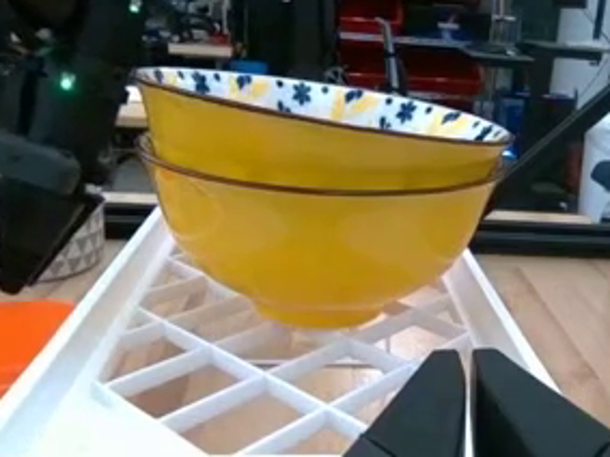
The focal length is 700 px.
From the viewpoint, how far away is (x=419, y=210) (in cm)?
18.9

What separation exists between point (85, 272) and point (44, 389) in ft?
1.68

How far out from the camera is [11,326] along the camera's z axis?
0.48 metres

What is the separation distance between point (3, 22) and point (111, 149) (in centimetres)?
9.6

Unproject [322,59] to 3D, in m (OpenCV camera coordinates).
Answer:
(0.019, -0.162, 0.687)

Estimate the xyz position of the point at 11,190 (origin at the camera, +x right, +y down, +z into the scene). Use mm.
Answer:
(-171, -21, 444)

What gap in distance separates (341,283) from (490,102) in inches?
179.14

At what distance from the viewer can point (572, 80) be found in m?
3.64

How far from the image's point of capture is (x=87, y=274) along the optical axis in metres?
0.68

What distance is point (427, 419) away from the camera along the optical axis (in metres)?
0.08

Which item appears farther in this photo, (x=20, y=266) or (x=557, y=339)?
(x=557, y=339)

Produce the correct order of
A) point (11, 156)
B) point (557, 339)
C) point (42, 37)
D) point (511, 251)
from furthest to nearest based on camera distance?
point (511, 251), point (557, 339), point (42, 37), point (11, 156)

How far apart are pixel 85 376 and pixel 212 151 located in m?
0.07

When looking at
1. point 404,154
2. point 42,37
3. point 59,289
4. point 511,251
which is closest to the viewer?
point 404,154

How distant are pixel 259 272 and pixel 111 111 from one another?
0.992ft

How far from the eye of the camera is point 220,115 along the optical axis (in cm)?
18.2

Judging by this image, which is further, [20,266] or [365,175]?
[20,266]

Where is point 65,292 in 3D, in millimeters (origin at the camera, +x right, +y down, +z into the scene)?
(-205, 57, 642)

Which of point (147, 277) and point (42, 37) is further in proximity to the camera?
point (42, 37)

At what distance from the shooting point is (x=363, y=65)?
15.275 feet

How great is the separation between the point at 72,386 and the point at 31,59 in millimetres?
311

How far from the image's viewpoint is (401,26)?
15.439 ft

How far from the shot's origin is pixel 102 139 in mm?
470
